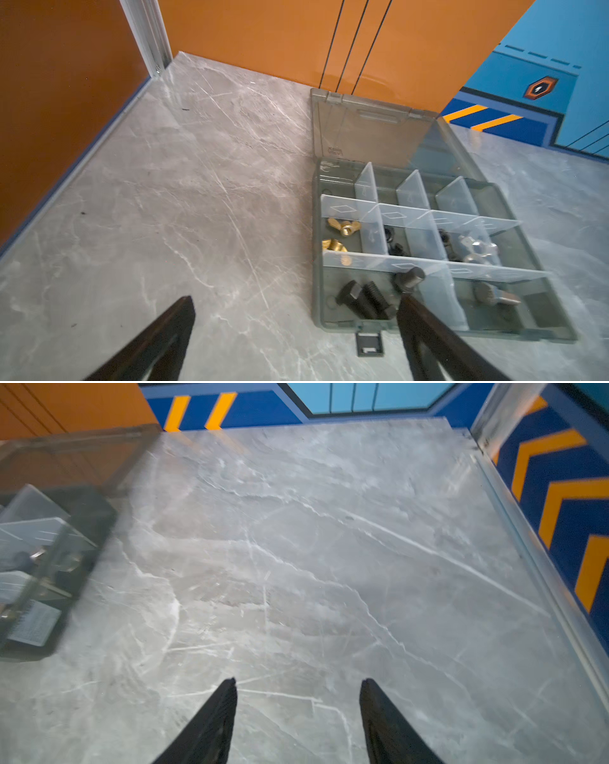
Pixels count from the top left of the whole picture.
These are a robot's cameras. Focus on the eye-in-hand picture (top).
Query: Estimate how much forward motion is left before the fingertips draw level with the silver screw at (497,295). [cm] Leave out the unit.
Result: 12.7
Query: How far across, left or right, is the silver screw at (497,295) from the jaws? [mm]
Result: right: 267
